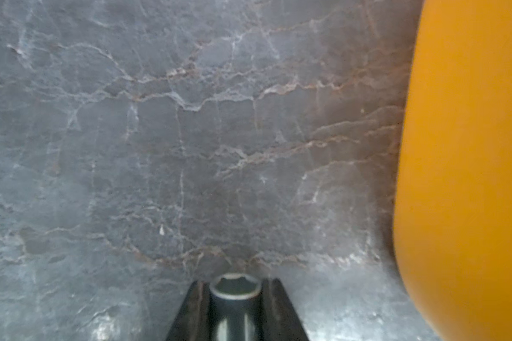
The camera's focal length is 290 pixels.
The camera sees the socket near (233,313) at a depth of 8 centimeters.
